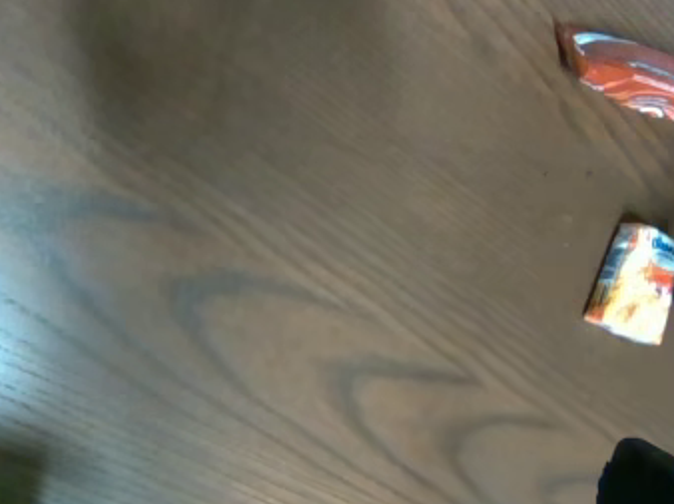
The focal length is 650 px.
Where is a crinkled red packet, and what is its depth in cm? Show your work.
Position in the image: (665, 86)
Edge pixels: (640, 112), (661, 54)
Span in pixels = sqrt((661 - 640)**2 + (112 - 54)**2) = 62 px
Physical span ~ 4.1 cm
Depth = focal length * physical span / span in pixels = 650 * 4.1 / 62 = 43.0 cm
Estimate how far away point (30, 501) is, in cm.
33.6
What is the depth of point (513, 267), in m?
0.434
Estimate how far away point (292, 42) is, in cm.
35.9
